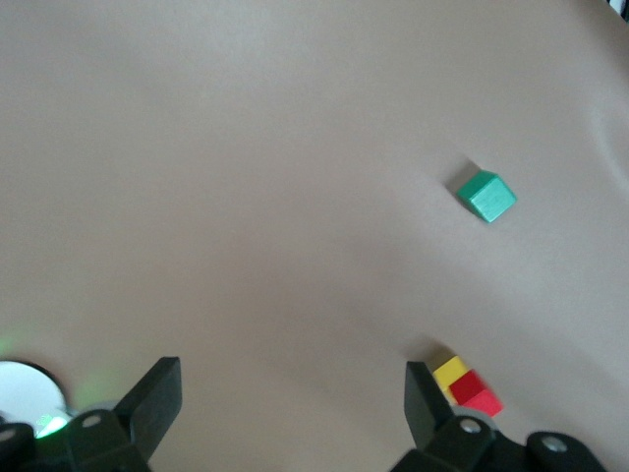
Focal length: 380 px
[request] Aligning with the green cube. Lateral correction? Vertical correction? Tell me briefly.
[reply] You'd go 23.7cm right and 8.9cm up.
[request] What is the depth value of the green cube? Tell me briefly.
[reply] It's roughly 50.6cm from the lens.
